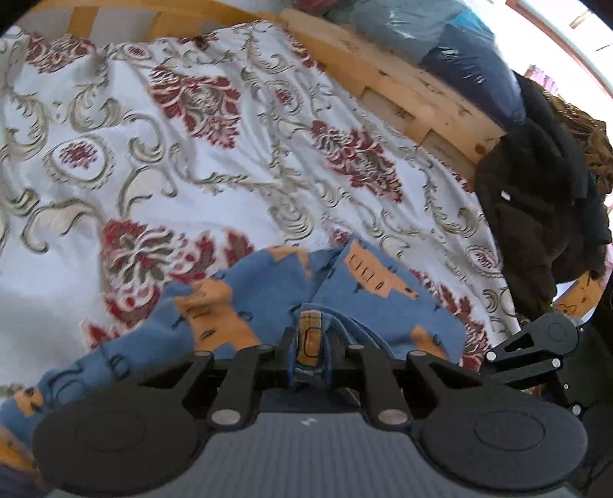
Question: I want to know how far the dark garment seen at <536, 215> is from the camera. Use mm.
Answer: Along the camera's viewing axis, the dark garment seen at <536, 215> is 484 mm out.

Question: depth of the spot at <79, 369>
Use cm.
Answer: Seen from the camera, the spot at <79, 369> lies at a depth of 8.6 cm.

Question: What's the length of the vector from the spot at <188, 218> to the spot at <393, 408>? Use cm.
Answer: The spot at <188, 218> and the spot at <393, 408> sit about 22.3 cm from each other.

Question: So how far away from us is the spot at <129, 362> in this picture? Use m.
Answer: Seen from the camera, the spot at <129, 362> lies at a depth of 0.104 m.

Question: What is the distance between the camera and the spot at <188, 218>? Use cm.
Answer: The distance between the lens and the spot at <188, 218> is 23.0 cm.

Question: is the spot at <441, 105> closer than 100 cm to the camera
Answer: Yes.

